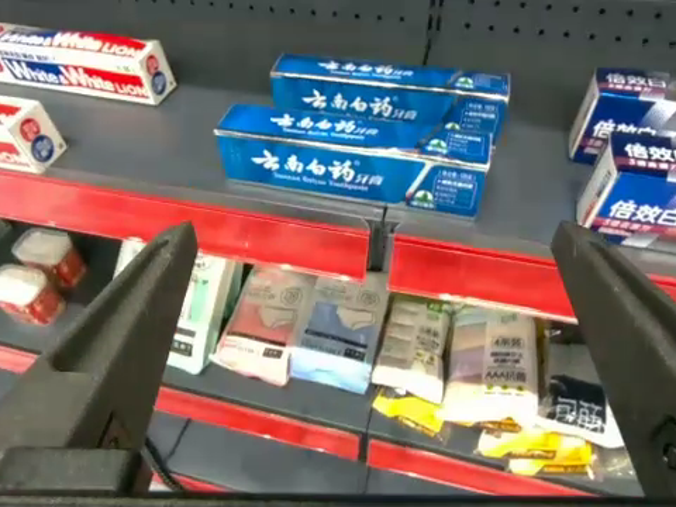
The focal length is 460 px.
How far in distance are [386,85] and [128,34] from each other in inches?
14.60

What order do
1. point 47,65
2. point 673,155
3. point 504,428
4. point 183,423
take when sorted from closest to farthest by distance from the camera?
point 673,155
point 47,65
point 504,428
point 183,423

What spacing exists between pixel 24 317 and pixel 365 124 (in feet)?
2.35

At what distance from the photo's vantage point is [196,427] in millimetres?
1001

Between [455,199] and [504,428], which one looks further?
[504,428]

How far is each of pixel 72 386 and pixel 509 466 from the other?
0.63m

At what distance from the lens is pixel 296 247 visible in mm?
331

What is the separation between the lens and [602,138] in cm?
34.0

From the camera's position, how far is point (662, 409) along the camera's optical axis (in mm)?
83

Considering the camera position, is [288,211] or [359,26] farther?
[359,26]

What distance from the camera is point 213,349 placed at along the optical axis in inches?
27.65

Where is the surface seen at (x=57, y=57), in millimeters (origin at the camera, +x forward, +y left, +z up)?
(415, 250, 175)

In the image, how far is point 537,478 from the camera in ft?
1.91

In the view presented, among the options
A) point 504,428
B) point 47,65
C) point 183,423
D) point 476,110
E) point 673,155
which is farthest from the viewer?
point 183,423

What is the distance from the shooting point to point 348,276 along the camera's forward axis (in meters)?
0.33

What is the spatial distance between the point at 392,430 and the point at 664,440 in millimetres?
592

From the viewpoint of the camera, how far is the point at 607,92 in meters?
0.32

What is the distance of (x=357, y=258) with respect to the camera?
12.73 inches

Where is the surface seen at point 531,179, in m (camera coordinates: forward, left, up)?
(0.342, -0.140, 0.054)

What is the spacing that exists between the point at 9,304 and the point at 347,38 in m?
0.65

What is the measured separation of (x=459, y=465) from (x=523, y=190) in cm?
41.8

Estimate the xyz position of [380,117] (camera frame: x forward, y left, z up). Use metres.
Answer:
(0.369, -0.033, 0.106)

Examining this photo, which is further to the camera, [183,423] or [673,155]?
[183,423]
